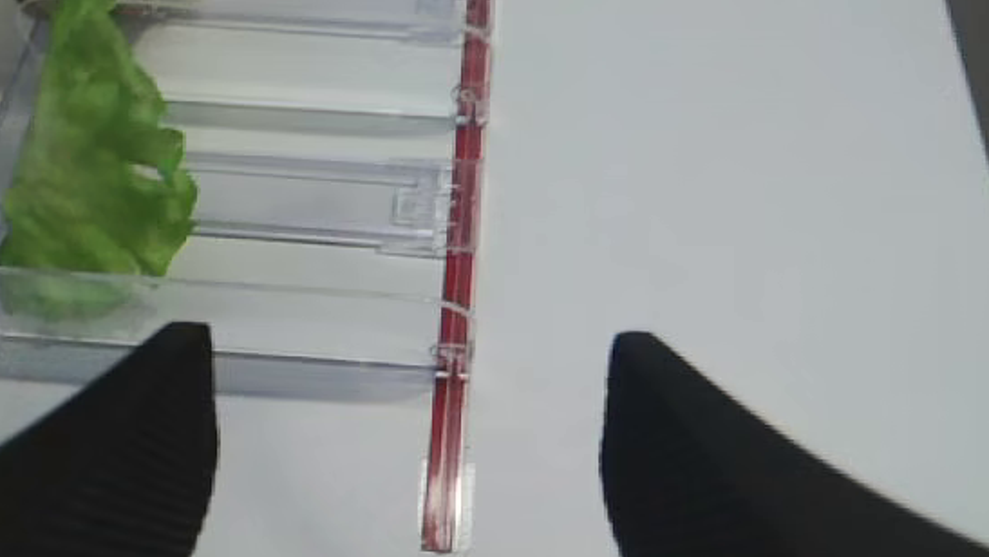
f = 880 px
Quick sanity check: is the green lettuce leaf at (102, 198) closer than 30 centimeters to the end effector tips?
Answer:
Yes.
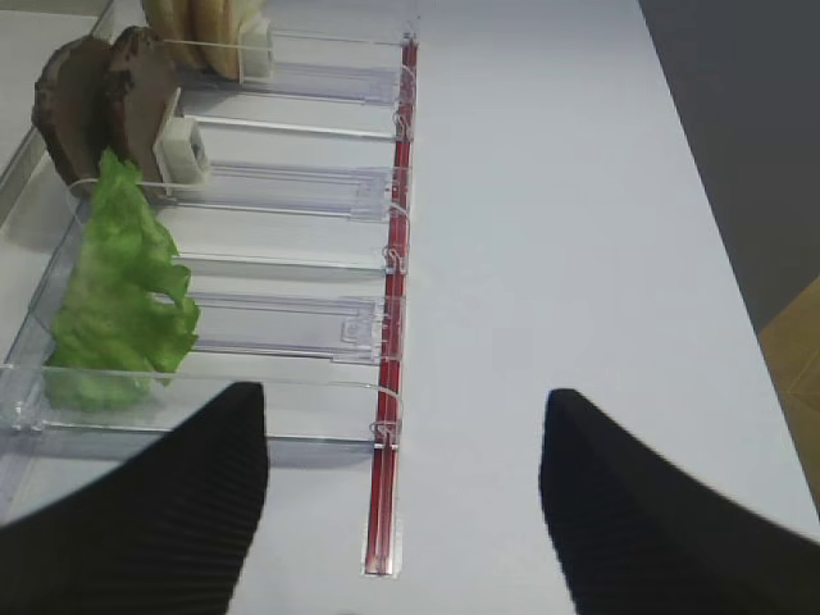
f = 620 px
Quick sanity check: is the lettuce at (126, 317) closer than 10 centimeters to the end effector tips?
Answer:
No.
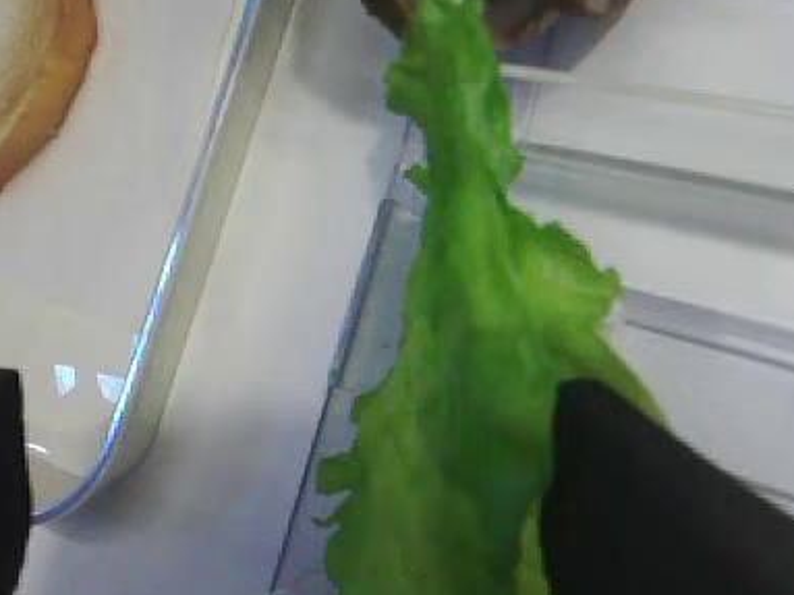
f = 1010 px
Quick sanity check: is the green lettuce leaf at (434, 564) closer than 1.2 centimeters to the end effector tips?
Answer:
No.
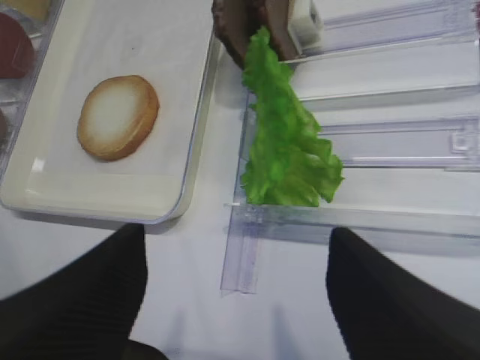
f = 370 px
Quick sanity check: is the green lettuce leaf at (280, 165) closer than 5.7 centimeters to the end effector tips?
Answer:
No.
